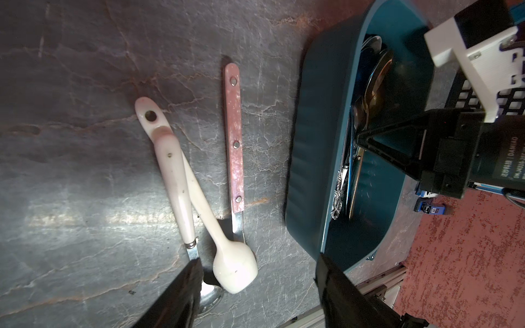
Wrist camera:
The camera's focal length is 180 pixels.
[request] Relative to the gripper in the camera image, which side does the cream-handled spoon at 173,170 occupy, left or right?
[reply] left
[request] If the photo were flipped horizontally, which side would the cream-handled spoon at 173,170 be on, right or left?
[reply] right
